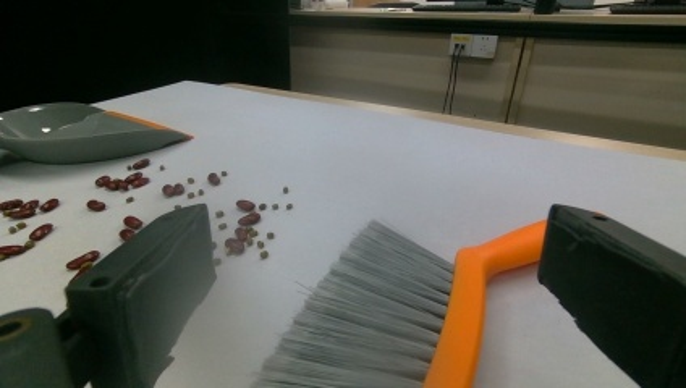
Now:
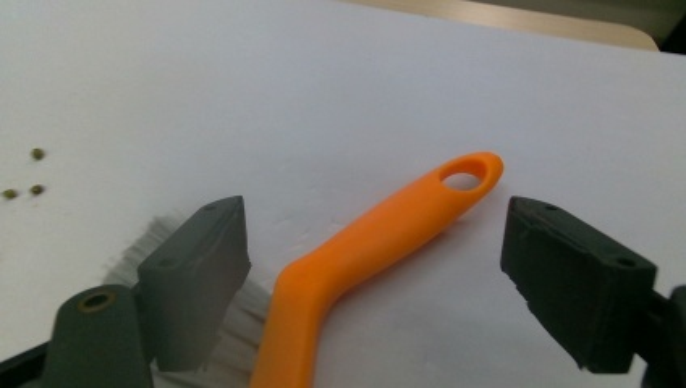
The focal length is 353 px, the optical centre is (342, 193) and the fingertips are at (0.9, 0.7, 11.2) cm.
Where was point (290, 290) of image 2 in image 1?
[467, 259]
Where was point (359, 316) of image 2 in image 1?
[508, 290]
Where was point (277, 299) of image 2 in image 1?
[460, 262]
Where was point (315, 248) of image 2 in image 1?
[476, 244]
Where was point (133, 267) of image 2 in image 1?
[363, 243]
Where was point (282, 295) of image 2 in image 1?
[462, 260]
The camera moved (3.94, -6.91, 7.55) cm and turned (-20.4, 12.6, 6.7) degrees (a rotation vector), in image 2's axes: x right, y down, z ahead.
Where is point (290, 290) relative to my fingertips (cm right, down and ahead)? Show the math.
Same point in image 1: (467, 259)
Lens distortion: small
Corrected for the turn = (467, 259) rotated by (20.4, -12.6, -6.7) degrees = (384, 122)
Shift in y = 122 - 290 = -168 px
Pixels from centre = 122 - 193 = -71 px
Depth = (focal length * move down - pixels from centre * move ahead) / shift = (353 * (-6.91) - (-71) * 7.55) / (-168) = (-2439.23 - (-536.05)) / (-168) = -1903.18 / (-168) = 11.3 cm
Right of the camera = (x - centre x) * depth / focal length = (290 - 342) * 11.3 / 353 = -1.7 cm
Down from the camera = (y - centre y) * depth / focal length = (290 - 193) * 11.3 / 353 = 3.1 cm
Offset = (right, down, depth) - fingertips = (-1.7, 3.1, 11.3) - (0.9, 0.7, 11.2) = (-2.6, 2.4, 0.1) cm
If I closed now, would that point be between the fingertips? no
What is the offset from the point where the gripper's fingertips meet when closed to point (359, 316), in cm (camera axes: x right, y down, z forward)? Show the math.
Same point in image 1: (508, 290)
Lens distortion: small
Corrected for the turn = (508, 290) rotated by (20.4, -12.6, -6.7) degrees = (420, 146)
Shift in y = 146 - 316 = -170 px
Pixels from centre = 146 - 193 = -47 px
Depth = (focal length * move down - pixels from centre * move ahead) / shift = (353 * (-6.91) - (-47) * 7.55) / (-170) = (-2439.23 - (-354.85)) / (-170) = -2084.38 / (-170) = 12.3 cm
Right of the camera = (x - centre x) * depth / focal length = (359 - 342) * 12.3 / 353 = 0.6 cm
Down from the camera = (y - centre y) * depth / focal length = (316 - 193) * 12.3 / 353 = 4.3 cm
Offset = (right, down, depth) - fingertips = (0.6, 4.3, 12.3) - (0.9, 0.7, 11.2) = (-0.3, 3.6, 1.1) cm
If I closed now, would that point be between the fingertips? no
